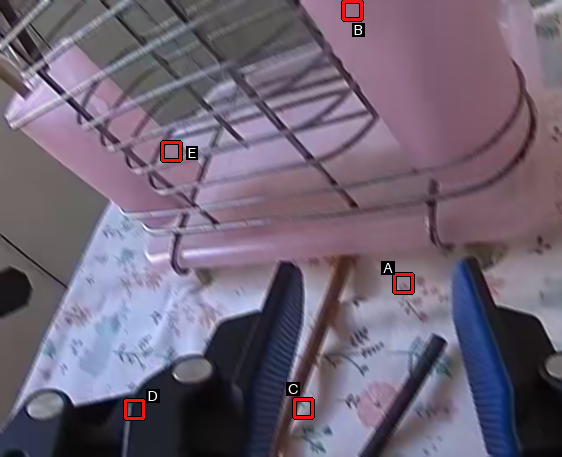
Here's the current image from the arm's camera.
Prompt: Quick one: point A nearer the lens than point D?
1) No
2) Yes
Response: 1) No

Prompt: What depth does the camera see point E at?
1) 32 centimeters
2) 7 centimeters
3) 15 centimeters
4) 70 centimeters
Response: 1) 32 centimeters

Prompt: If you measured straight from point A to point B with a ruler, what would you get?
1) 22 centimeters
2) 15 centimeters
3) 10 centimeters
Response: 2) 15 centimeters

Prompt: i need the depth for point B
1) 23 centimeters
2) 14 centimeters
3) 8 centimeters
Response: 2) 14 centimeters

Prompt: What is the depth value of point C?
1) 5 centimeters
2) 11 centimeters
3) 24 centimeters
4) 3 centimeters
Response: 3) 24 centimeters

